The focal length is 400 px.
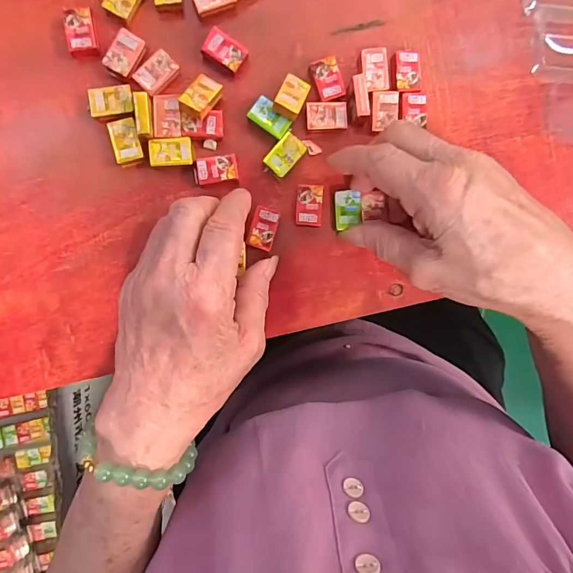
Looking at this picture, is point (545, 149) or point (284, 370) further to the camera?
point (284, 370)

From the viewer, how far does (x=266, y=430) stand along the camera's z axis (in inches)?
10.89

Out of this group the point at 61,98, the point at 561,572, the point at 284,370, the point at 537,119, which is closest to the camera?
the point at 561,572

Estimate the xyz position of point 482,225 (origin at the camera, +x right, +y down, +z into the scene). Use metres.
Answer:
(0.092, -0.028, 0.193)

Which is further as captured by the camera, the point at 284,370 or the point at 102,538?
the point at 284,370

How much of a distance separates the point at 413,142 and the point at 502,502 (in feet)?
0.65

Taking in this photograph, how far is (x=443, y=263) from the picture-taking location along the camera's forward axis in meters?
0.21

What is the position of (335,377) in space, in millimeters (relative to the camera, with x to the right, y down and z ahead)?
(43, 80, 351)

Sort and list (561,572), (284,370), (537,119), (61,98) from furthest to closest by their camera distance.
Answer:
(284,370) > (537,119) > (61,98) > (561,572)

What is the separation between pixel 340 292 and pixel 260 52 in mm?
161

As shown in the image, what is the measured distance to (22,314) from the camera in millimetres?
247

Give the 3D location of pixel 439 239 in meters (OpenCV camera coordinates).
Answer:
(0.076, -0.023, 0.202)

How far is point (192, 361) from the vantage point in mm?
195

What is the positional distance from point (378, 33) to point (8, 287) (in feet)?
0.94

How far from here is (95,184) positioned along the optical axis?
250 mm

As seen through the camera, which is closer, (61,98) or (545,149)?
(61,98)

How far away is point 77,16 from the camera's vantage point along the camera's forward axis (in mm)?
237

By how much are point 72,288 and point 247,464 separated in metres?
0.16

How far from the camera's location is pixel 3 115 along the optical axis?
0.789ft

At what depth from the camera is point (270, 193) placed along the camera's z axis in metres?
0.26

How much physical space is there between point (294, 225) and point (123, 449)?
16.3cm

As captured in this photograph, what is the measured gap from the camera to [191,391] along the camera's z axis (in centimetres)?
20.0

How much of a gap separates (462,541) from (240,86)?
0.29 meters
